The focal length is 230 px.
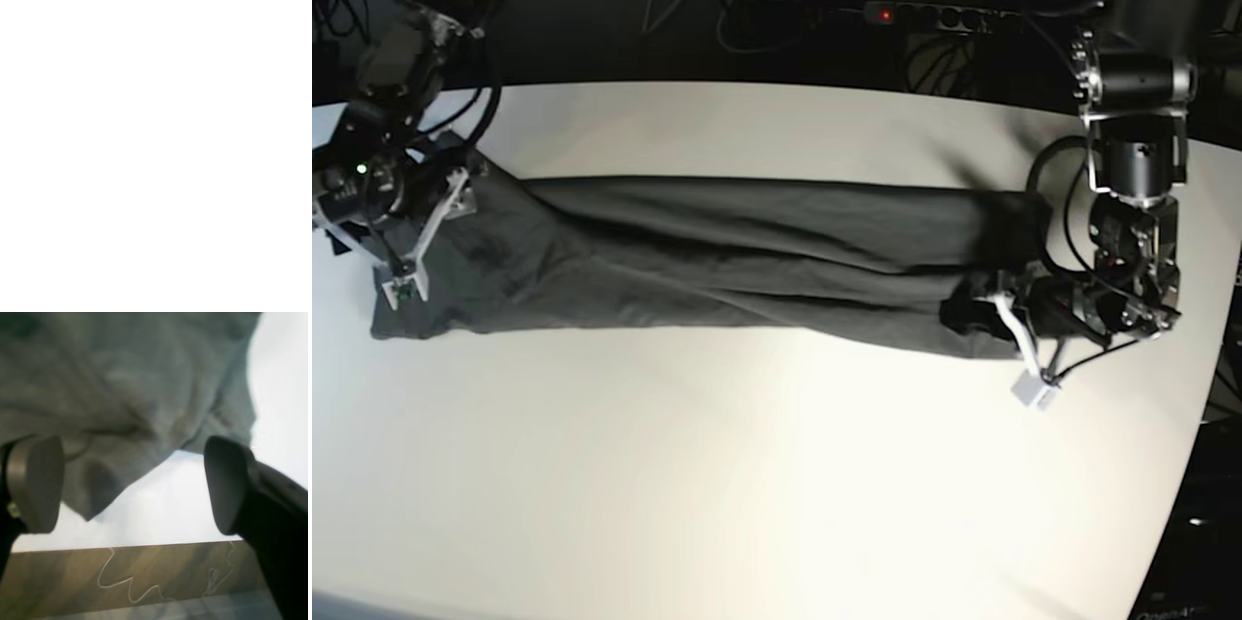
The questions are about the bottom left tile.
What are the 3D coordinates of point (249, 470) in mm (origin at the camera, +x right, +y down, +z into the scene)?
(28, 1, 74)

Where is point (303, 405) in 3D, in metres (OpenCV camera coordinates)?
(0.132, -0.054, 0.223)

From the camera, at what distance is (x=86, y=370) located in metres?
0.135

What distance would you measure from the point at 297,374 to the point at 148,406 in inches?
5.42

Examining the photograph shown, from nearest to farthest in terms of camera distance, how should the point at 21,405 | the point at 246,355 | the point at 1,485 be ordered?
1. the point at 1,485
2. the point at 21,405
3. the point at 246,355

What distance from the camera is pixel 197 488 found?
212mm

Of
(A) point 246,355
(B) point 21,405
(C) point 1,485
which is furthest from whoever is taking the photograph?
(A) point 246,355

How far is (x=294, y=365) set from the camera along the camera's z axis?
203 mm

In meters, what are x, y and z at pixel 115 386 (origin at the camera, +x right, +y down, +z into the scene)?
(-0.024, -0.049, 0.144)

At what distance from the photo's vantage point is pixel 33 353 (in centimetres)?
12.1

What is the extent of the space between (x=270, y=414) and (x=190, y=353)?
0.097 m

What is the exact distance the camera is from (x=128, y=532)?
7.98 inches

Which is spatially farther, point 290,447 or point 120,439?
point 290,447

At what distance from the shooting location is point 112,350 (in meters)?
0.136

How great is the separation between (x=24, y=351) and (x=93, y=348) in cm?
3.7

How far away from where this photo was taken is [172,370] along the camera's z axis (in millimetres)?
156

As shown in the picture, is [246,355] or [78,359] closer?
[78,359]

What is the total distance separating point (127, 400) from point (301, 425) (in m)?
0.175

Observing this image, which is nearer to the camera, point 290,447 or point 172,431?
point 172,431

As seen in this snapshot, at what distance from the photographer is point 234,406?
0.629ft

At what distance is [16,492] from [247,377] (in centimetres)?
18.2

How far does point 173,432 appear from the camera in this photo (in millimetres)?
171

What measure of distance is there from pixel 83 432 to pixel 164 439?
56 mm
